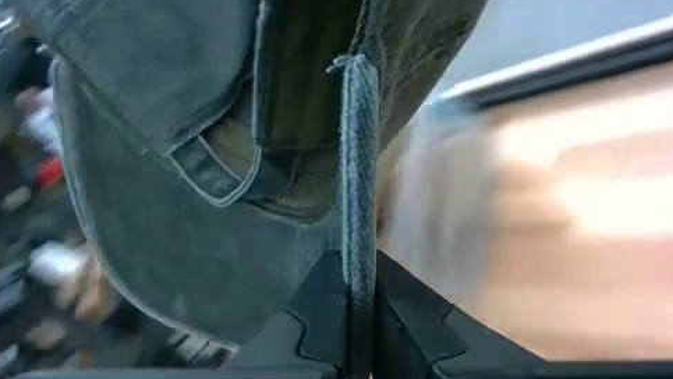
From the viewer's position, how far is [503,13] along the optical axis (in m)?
0.513

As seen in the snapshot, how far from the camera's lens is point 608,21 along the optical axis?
41.5cm

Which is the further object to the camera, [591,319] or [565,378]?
[591,319]

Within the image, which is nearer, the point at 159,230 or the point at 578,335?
the point at 159,230

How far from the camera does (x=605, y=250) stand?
0.359 metres

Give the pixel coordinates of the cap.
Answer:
(223, 130)

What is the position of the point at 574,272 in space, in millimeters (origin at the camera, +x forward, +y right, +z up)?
(370, 192, -67)

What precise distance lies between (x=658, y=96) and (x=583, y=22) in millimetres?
109

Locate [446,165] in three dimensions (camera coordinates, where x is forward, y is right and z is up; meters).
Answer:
(0.489, 0.117, 0.026)

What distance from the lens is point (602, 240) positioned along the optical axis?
363 millimetres

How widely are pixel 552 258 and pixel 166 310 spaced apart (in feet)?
1.089

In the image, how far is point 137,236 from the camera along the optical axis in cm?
16.1

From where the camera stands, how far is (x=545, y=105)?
0.438 metres

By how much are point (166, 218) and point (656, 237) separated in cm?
34.4

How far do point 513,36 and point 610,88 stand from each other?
130 millimetres

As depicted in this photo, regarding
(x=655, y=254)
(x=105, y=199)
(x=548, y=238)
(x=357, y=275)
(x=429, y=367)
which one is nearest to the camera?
(x=429, y=367)

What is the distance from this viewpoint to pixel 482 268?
427 mm

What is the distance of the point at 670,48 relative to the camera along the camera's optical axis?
0.368m
